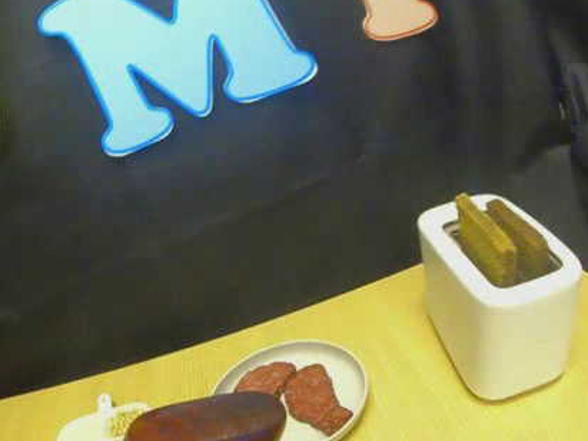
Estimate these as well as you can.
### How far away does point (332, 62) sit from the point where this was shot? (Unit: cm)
70.2 cm.

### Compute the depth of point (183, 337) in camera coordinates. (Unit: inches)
About 28.7 in.

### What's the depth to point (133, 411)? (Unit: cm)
Depth: 53.9 cm.

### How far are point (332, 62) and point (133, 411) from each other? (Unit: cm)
Best guess: 66.6 cm.

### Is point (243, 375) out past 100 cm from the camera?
No.

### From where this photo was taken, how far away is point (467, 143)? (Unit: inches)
The camera is 32.6 in from point (467, 143).

